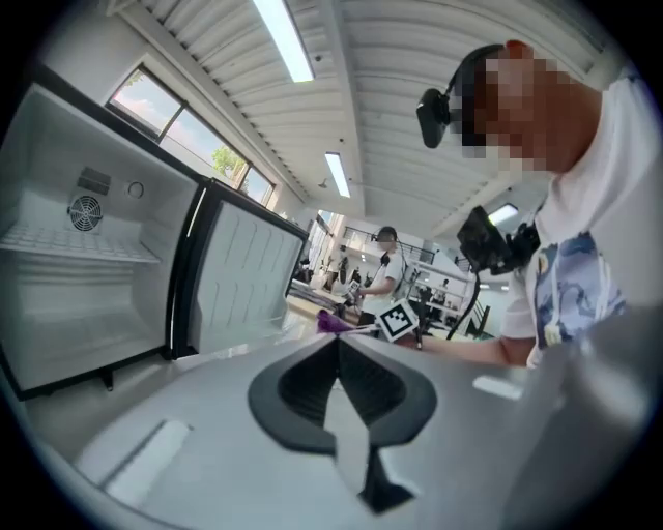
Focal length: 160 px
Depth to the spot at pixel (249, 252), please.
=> Maybe 1.3 ft.
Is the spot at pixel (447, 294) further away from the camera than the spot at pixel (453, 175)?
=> yep
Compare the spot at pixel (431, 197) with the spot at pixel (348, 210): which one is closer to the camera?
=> The spot at pixel (431, 197) is closer to the camera.
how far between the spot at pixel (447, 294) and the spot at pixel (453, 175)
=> About 10.0 ft, straight-line.
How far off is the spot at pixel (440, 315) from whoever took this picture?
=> 10.7 ft from the camera.
